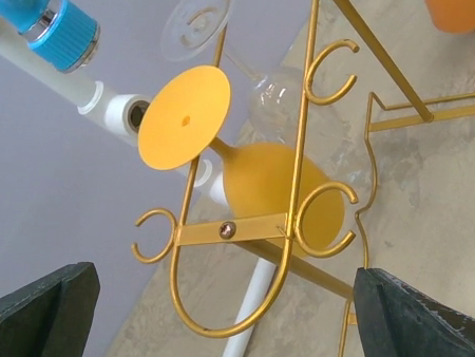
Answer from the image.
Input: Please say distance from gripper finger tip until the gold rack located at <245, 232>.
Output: 8.1cm, roughly.
